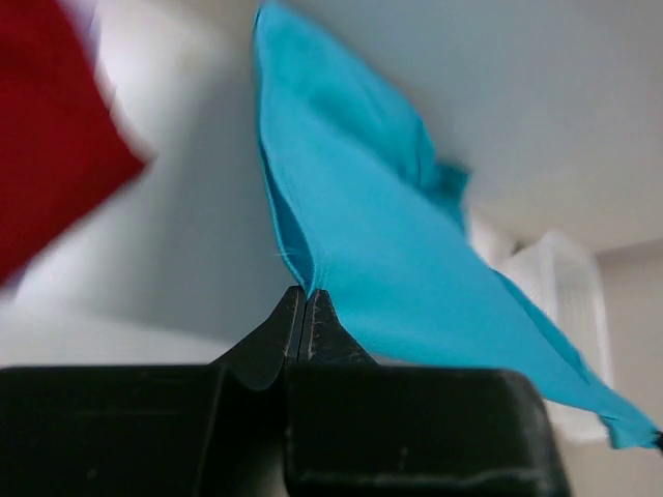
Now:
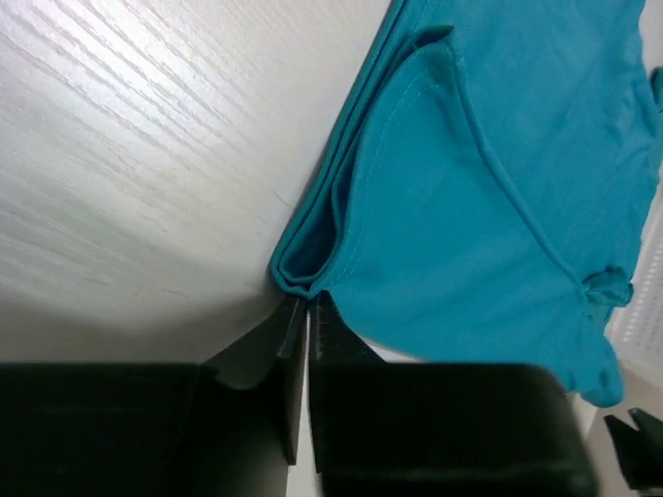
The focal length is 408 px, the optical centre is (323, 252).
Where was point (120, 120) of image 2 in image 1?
out of view
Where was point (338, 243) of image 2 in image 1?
moved
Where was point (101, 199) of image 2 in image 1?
out of view
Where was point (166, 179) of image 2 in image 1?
out of view
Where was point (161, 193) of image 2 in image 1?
out of view
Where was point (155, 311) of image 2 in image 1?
out of view
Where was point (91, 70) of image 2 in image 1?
out of view
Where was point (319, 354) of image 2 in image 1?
on the gripper
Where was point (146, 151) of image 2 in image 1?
out of view
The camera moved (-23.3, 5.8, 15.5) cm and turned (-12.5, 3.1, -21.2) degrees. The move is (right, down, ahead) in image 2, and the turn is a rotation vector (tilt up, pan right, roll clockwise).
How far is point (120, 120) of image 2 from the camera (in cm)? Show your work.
Same point in image 1: out of view, so can't triangulate
Estimated depth ≈ 9.8 cm
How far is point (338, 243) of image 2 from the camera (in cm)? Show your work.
Same point in image 1: it moved, so can't triangulate
Estimated depth ≈ 14.3 cm
